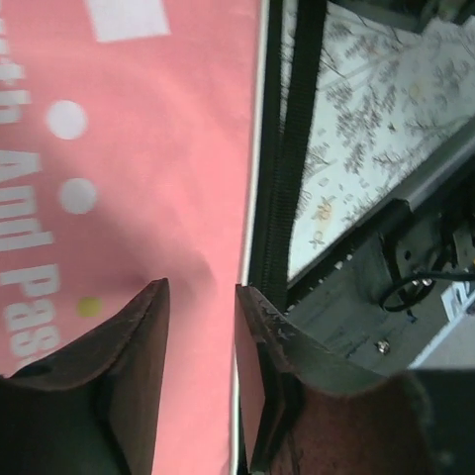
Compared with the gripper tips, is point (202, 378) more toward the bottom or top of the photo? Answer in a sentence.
Point (202, 378) is nearer the bottom of the photo than the gripper tips.

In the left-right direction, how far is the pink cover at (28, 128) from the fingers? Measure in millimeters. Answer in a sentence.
The arm's lateral step to align the jaws with the pink cover at (28, 128) is 62 millimeters left.

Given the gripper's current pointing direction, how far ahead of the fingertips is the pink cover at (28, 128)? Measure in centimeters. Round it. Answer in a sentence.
The remaining forward travel before the fingers are even with the pink cover at (28, 128) is 5 centimeters.

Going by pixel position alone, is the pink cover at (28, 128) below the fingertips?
No.

